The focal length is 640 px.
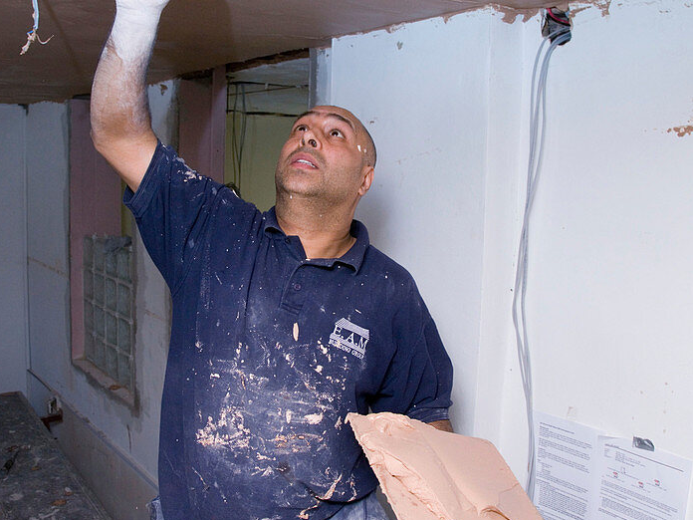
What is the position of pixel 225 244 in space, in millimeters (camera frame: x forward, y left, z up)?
(1350, 259, 33)

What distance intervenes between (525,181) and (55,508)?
8.83ft

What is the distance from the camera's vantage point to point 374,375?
55.2 inches

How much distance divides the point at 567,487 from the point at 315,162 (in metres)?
0.93

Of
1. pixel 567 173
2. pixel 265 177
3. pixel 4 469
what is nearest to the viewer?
pixel 567 173

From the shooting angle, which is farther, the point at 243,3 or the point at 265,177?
the point at 265,177

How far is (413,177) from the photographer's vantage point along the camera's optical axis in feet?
5.40

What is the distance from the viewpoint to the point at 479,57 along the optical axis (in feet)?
4.87

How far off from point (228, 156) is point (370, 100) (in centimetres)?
239

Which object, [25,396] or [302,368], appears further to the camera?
[25,396]

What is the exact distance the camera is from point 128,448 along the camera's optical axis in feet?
10.6

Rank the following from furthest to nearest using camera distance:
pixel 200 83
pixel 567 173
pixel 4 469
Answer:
pixel 4 469, pixel 200 83, pixel 567 173

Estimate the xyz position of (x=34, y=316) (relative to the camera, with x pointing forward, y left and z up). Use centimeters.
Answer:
(414, 208, -37)

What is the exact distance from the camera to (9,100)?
382 centimetres

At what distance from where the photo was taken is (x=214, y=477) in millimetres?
1295

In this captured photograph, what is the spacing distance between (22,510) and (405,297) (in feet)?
8.21

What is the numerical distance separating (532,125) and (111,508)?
3.04 meters

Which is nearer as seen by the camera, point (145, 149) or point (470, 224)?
point (145, 149)

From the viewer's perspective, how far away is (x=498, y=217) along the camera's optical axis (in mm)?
1524

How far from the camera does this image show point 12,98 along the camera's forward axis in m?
3.69

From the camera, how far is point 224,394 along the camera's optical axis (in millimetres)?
1284

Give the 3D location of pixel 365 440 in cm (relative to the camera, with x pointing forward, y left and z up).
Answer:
(112, -3, -31)

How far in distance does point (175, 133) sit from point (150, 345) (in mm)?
1001
